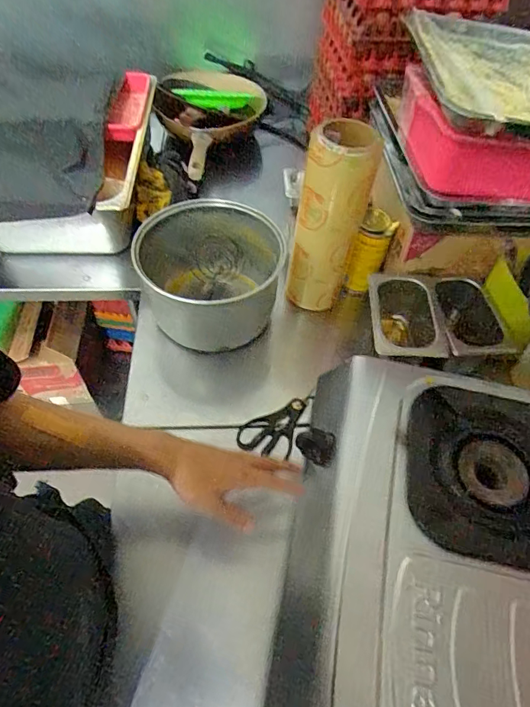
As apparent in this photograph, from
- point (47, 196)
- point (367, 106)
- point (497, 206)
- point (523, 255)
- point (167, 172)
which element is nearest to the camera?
point (497, 206)

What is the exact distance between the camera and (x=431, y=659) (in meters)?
0.430

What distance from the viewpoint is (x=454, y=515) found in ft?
1.704

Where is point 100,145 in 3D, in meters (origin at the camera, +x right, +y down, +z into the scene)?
(-0.342, -0.432, 0.921)

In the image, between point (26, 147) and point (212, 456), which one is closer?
point (212, 456)

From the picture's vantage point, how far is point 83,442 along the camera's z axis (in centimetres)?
45.4

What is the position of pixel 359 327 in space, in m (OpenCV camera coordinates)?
(0.176, -0.048, 0.829)

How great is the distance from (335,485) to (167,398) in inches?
16.07

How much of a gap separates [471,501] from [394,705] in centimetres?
22.8

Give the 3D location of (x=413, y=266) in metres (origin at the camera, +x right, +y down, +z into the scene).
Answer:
(0.254, -0.149, 0.760)

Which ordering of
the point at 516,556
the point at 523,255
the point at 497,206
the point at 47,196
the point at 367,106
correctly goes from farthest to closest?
the point at 367,106 > the point at 47,196 > the point at 523,255 > the point at 497,206 > the point at 516,556

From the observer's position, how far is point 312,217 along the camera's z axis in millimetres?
696

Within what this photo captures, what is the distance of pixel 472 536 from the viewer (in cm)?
50.6

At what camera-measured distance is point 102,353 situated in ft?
5.151

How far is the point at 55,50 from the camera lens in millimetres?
1077

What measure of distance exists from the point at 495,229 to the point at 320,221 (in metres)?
0.267

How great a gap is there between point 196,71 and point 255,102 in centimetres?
21.6

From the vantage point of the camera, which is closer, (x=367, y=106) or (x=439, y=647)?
(x=439, y=647)

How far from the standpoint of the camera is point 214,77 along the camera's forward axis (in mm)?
1206

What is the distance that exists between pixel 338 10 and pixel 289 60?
0.284 meters

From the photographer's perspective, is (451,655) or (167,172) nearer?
(451,655)

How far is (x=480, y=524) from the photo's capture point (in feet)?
1.686

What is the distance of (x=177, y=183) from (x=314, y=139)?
484mm
